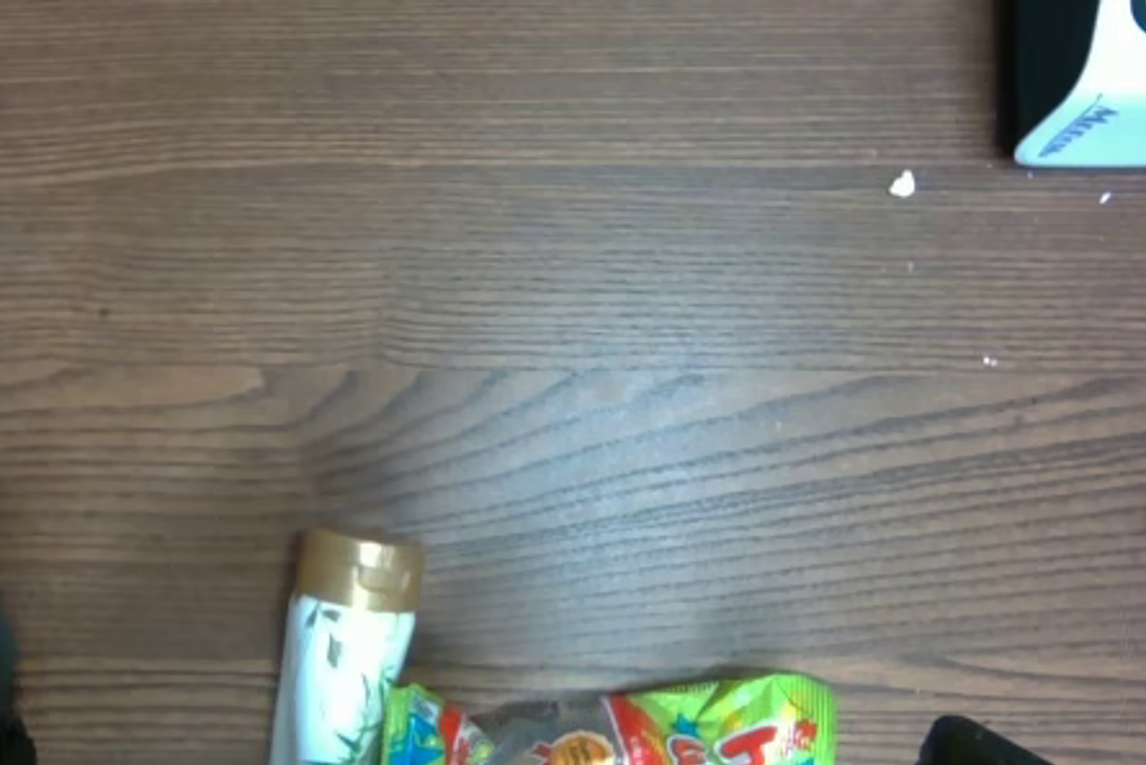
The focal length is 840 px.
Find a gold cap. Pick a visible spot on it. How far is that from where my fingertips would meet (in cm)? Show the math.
Where the fingertips would meet: pixel (457, 761), depth ≈ 9.5 cm
Gold cap: pixel (361, 567), depth ≈ 30.3 cm
Forward = object depth − fingertip depth = 30.3 − 9.5 = 20.8 cm
Right of the fingertips ≈ -3.7 cm
Down from the fingertips ≈ 0.3 cm
Distance = √(forward² + right² + down²) = √(20.8² + (-3.7)² + 0.3²) = 21.1 cm
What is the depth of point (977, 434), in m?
0.357
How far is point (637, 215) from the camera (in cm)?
36.2
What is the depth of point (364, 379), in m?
0.356
